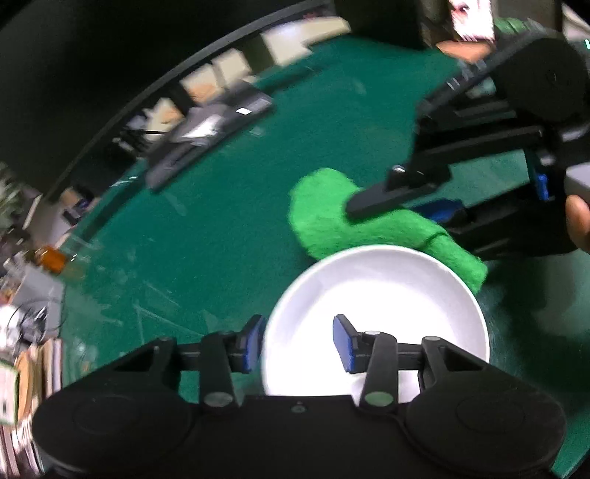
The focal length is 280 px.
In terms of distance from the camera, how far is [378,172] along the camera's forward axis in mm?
238

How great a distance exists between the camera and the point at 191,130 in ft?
1.224

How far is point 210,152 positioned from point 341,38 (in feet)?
1.296

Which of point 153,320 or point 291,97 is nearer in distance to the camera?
point 153,320

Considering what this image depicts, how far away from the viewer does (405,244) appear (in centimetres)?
13.8

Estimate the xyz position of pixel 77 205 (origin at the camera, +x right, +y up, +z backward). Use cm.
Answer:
(-149.8, 33.4, -138.0)

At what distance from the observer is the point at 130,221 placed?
355 millimetres

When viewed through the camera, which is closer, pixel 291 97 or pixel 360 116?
pixel 360 116

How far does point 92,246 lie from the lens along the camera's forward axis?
378 mm

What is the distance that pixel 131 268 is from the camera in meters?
0.300

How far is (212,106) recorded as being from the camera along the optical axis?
1.262ft

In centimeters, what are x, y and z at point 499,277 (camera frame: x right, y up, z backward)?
(14.2, -1.7, -15.7)

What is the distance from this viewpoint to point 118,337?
255 millimetres

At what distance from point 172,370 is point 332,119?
312 mm

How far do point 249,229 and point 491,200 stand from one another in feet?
0.672

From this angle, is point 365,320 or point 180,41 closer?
point 365,320

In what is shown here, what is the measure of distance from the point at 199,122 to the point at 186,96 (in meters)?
0.070
